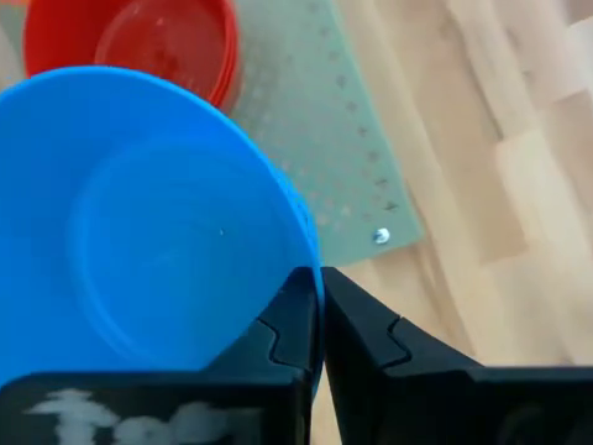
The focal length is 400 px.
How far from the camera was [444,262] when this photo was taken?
369 millimetres

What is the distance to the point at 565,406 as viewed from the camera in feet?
0.12

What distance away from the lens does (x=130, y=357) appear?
0.493ft

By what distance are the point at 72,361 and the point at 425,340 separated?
12.6cm

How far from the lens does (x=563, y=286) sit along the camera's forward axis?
353 millimetres

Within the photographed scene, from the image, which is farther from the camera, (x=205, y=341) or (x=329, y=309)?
(x=205, y=341)

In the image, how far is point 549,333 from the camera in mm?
357

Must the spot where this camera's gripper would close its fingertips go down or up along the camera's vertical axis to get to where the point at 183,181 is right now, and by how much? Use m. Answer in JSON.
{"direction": "up", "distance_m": 0.033}

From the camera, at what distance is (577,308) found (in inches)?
13.85

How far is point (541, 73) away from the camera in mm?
346

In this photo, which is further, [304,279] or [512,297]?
[512,297]

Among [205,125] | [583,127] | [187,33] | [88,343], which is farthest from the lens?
[583,127]

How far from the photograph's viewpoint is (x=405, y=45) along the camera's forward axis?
364mm

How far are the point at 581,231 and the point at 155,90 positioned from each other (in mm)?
375

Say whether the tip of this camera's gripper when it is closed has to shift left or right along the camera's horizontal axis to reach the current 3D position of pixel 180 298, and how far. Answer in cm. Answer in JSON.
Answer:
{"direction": "left", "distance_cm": 5.0}

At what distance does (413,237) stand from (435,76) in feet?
0.63

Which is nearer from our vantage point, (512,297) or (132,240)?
(132,240)

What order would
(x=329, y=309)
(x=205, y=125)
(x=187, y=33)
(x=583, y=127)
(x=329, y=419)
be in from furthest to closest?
(x=329, y=419)
(x=583, y=127)
(x=187, y=33)
(x=205, y=125)
(x=329, y=309)

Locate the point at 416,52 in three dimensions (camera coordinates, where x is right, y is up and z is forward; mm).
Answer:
(108, 152, 362)

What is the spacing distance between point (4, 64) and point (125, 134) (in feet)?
1.43

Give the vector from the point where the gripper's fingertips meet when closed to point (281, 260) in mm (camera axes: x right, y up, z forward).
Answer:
(-13, 5, 29)

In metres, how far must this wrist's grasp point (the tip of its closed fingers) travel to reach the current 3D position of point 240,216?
0.04

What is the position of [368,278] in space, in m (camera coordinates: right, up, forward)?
(0.068, -0.053, 0.382)

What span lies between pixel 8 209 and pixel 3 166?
16mm

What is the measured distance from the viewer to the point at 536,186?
1.154ft

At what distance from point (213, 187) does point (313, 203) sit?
0.12 m

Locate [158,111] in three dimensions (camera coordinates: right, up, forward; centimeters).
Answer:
(-4.1, 3.3, 11.7)
